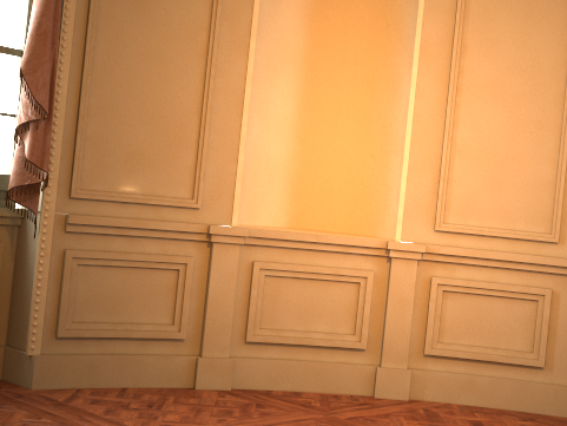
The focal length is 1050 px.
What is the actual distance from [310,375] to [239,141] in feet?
4.49

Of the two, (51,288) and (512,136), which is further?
(512,136)

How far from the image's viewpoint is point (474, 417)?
18.3 ft

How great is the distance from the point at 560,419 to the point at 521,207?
120 cm

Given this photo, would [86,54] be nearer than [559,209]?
Yes

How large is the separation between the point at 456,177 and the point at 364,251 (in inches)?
26.6

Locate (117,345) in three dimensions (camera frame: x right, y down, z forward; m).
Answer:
(-0.86, 0.69, 5.62)

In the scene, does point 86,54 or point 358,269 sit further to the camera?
point 358,269

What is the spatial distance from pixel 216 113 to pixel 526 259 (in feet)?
6.25

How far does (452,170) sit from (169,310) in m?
1.75

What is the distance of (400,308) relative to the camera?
5891mm

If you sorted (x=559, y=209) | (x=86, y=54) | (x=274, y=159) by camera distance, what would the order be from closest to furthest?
(x=86, y=54)
(x=559, y=209)
(x=274, y=159)

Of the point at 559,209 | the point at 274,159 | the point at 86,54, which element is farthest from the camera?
the point at 274,159

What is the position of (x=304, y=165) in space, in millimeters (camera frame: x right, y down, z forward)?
(131, -285, 6332)

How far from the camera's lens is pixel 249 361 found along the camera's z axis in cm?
583

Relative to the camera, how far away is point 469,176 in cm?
590

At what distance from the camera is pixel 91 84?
546 centimetres

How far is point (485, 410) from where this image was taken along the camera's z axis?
19.0ft

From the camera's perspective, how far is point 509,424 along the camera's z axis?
215 inches

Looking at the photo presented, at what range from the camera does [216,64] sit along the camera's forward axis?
5.73 meters

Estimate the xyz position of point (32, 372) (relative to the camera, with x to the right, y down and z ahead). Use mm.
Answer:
(-1241, 792, 5393)

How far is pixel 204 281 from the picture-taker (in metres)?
5.78

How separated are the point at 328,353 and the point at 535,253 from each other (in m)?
1.31
